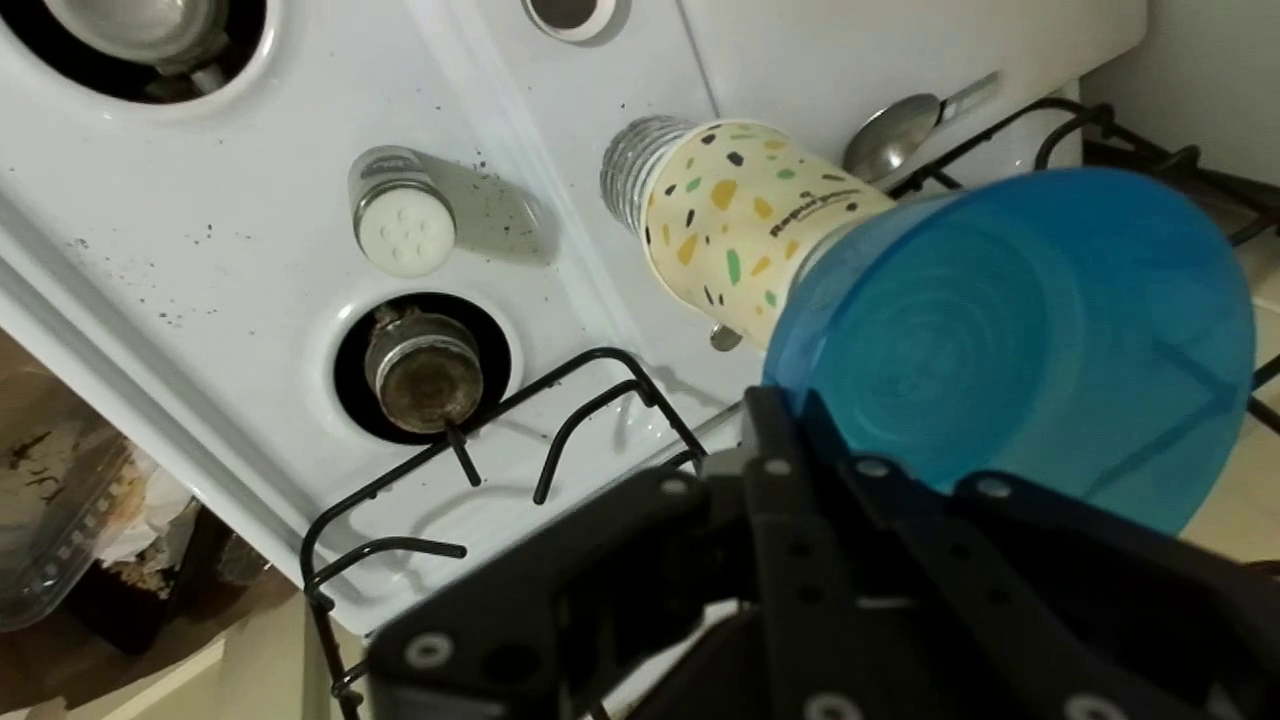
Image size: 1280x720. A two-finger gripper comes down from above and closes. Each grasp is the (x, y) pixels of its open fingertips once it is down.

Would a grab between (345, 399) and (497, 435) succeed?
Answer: No

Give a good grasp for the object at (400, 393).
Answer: [[394, 437], [454, 312]]

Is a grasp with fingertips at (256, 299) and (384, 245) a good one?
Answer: No

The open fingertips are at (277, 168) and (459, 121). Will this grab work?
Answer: No

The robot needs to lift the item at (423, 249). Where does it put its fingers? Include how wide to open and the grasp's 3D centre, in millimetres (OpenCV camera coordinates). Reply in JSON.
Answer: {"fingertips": [[330, 233], [467, 193]], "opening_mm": 63, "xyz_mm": [-111, -68, 333]}

